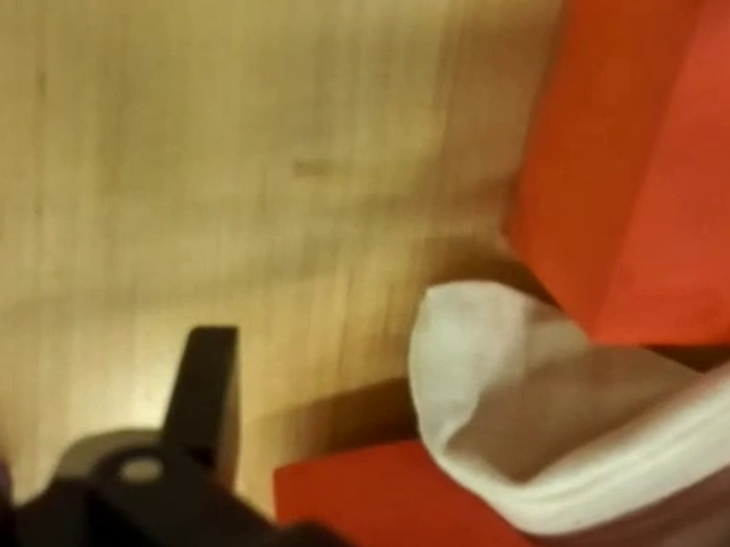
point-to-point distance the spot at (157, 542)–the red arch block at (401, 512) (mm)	94
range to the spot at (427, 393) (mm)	180
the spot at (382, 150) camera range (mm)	182
